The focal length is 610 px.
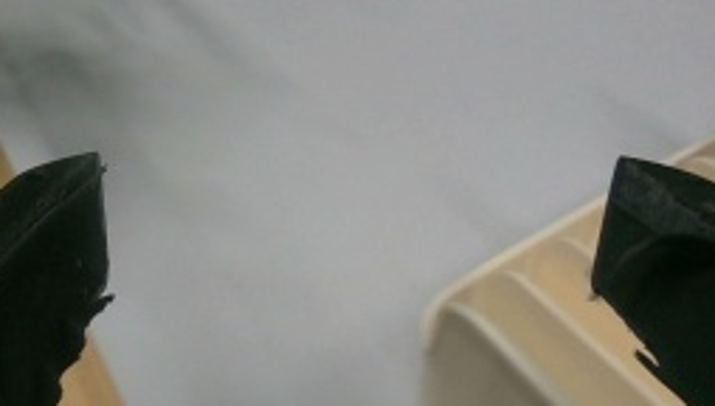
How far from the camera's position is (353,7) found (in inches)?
16.95

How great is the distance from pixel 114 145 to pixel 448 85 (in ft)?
0.641

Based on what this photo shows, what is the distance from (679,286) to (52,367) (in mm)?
79

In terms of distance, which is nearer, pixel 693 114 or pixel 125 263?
pixel 125 263

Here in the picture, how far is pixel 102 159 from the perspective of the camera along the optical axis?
0.298m

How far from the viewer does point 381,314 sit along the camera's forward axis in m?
0.251

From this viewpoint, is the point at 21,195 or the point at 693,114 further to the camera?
the point at 693,114

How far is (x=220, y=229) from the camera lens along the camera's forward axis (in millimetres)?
273

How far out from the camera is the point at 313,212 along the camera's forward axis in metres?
0.286

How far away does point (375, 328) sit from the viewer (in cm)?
24.6

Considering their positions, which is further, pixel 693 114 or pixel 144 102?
pixel 693 114

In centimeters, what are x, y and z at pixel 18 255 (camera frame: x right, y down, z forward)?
(-3.7, 0.6, 6.4)

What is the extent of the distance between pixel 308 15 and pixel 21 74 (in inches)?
7.50

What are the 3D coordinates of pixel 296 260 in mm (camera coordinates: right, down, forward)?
(-27, 25, 265)

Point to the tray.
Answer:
[539, 359]

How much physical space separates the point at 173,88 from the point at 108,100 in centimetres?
3.7

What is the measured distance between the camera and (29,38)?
1.212 feet

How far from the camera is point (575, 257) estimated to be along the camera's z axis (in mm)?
198
